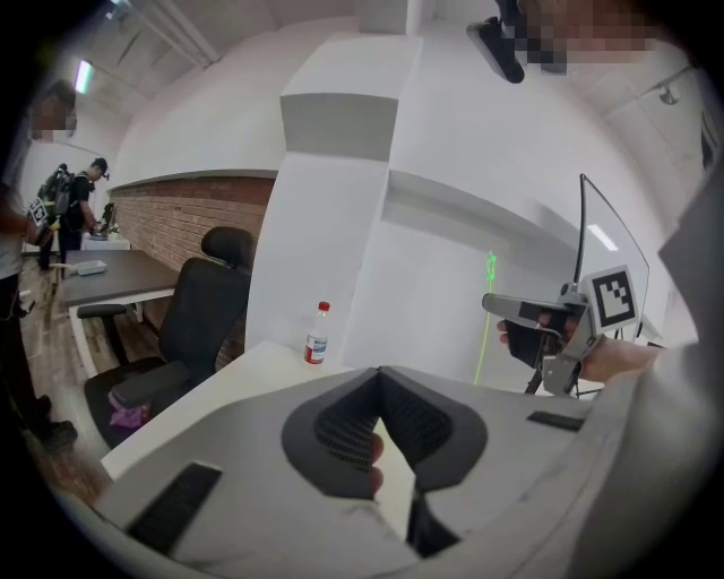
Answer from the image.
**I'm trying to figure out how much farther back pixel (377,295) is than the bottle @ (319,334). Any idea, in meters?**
Something like 0.147 m.

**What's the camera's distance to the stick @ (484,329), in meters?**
Close to 0.649 m.

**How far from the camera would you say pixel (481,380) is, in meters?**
0.680 m, roughly.

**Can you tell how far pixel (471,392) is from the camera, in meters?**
Looks like 0.066 m.

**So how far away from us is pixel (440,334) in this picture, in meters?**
Looks like 0.658 m.

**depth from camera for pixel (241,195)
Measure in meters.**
0.702 m from the camera.

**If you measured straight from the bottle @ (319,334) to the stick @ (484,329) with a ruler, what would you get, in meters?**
Straight line: 0.677 m.

